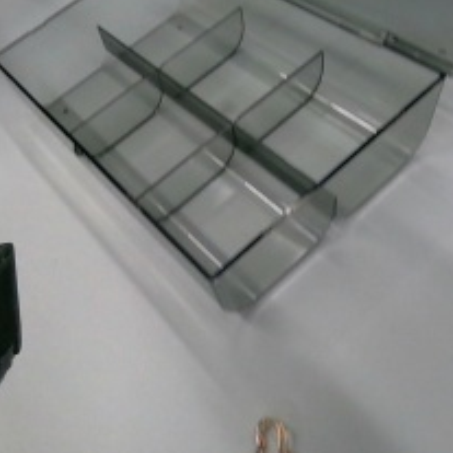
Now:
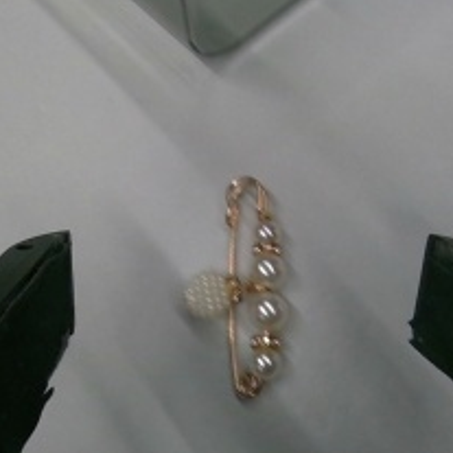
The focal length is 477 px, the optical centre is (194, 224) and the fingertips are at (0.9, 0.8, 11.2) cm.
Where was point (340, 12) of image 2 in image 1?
[338, 263]
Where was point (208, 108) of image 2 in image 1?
[240, 348]
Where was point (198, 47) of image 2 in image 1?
[230, 298]
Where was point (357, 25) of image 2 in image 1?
[353, 275]
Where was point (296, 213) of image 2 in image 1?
[314, 442]
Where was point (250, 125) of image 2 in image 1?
[273, 366]
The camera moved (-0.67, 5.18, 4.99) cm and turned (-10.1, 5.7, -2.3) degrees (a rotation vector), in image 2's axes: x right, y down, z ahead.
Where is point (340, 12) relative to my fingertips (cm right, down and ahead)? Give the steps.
Same point in image 1: (338, 263)
Lens distortion: small
With the camera's turn undone = (338, 263) rotated by (10.1, -5.7, 2.3) degrees = (288, 183)
Shift in y = 183 − 12 = 171 px
Pixels from centre = 183 − 224 = -41 px
Depth = (focal length × move down − pixels from centre × move ahead) / shift = (477 × 5.18 − (-41) × 4.99) / 171 = (2470.86 − (-204.59)) / 171 = 2675.45 / 171 = 15.6 cm
Right of the camera = (x − centre x) × depth / focal length = (340 − 194) × 15.6 / 477 = 4.8 cm
Down from the camera = (y − centre y) × depth / focal length = (12 − 224) × 15.6 / 477 = -6.9 cm
From the fingertips = (right, down, depth) − fingertips = (4.8, -6.9, 15.6) − (0.9, 0.8, 11.2) = (3.9, -7.7, 4.4) cm
Between the fingers? no
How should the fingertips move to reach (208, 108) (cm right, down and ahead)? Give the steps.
Same point in image 1: (240, 348)
Lens distortion: small
With the camera's turn undone = (240, 348) rotated by (10.1, -5.7, 2.3) degrees = (188, 262)
Shift in y = 262 − 108 = 154 px
Pixels from centre = 262 − 224 = 38 px
Depth = (focal length × move down − pixels from centre × move ahead) / shift = (477 × 5.18 − 38 × 4.99) / 154 = (2470.86 − 189.62) / 154 = 2281.24 / 154 = 14.8 cm
Right of the camera = (x − centre x) × depth / focal length = (208 − 194) × 14.8 / 477 = 0.4 cm
Down from the camera = (y − centre y) × depth / focal length = (108 − 224) × 14.8 / 477 = -3.6 cm
From the fingertips = (right, down, depth) − fingertips = (0.4, -3.6, 14.8) − (0.9, 0.8, 11.2) = (-0.5, -4.4, 3.6) cm
Between the fingers? no
